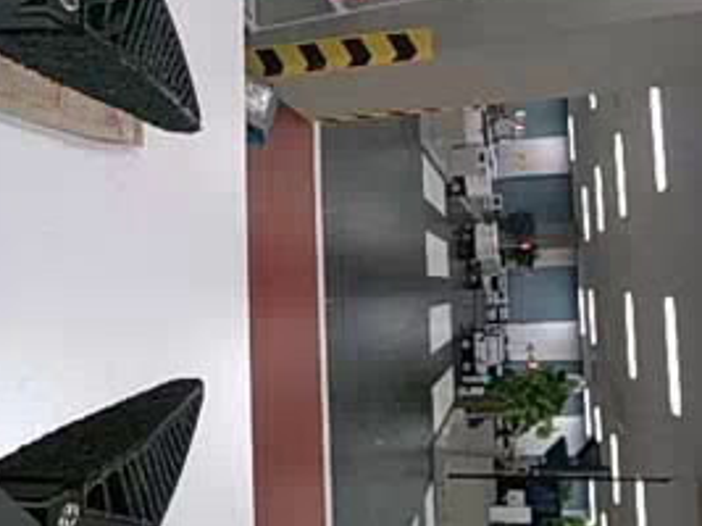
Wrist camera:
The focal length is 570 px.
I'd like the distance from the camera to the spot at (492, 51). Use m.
2.23 metres
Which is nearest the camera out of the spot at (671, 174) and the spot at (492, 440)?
the spot at (671, 174)
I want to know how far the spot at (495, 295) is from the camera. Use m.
9.97 metres
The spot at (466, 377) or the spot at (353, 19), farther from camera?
the spot at (466, 377)
